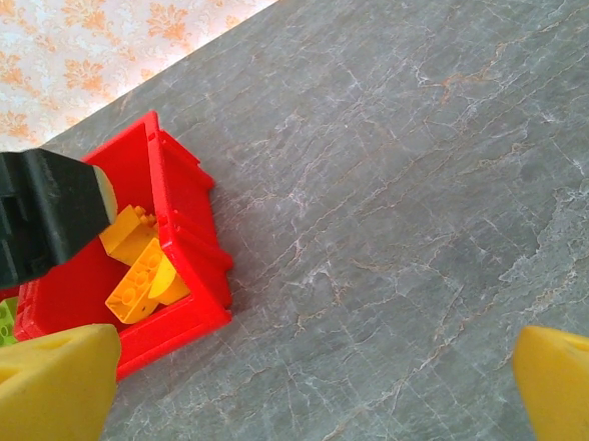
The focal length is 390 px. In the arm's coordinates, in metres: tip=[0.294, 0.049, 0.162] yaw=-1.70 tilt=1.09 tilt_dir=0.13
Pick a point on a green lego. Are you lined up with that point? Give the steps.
Green lego: pixel (4, 315)
Going straight down, the gripper lands at: (441, 401)
Gap right in the image ≈ -0.315 m
Gap up in the image ≈ 0.069 m
Image right, in the arm's axes = (cos(yaw), sin(yaw)) = (cos(-1.70), sin(-1.70)) = (-0.129, -0.992)
Image up, in the arm's axes = (-sin(yaw), cos(yaw)) = (0.992, -0.129)
Move = gap right × image right + gap up × image up = -0.315 × (-0.129, -0.992) + 0.069 × (0.992, -0.129) = (0.109, 0.304) m
Target = tip + move = (0.294, 0.049) + (0.109, 0.304) = (0.403, 0.353) m
Distance to move = √(0.109² + 0.304²) = 0.323 m
Lined up (within 0.02 m)? 0.323 ≥ 0.02, so no
